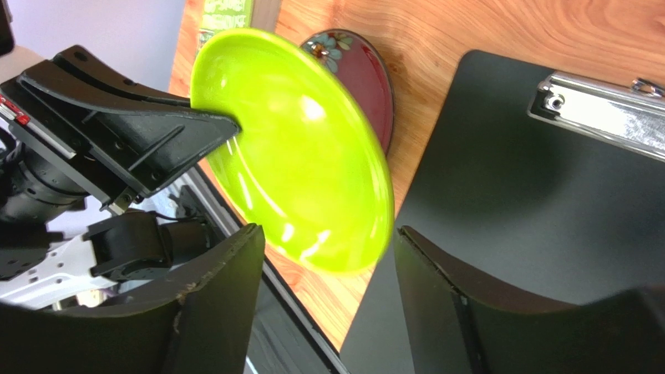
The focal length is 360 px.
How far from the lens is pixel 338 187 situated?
0.662 feet

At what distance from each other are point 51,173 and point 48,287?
243 mm

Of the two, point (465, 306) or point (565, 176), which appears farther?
point (565, 176)

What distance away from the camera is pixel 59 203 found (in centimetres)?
25.7

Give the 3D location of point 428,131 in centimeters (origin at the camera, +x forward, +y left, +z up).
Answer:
(28.3, -7.6, 4.3)

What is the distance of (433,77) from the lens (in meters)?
0.276

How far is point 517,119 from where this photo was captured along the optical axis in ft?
0.773

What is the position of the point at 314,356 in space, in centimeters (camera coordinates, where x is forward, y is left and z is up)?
(39.3, 2.0, -18.8)

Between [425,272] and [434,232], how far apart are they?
0.194 metres

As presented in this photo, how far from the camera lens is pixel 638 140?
19.3 cm

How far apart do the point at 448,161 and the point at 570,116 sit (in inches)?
3.27

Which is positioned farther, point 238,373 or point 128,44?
point 128,44

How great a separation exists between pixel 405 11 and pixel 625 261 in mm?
229

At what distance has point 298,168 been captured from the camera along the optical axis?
0.717 ft

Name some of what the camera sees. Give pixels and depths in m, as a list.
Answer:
- dark red flowered plate (356, 70): 0.303 m
- lime green plate (298, 148): 0.212 m

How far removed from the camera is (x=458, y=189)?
0.878 ft

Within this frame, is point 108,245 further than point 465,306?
Yes

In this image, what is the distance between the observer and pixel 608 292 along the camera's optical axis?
20.8 centimetres
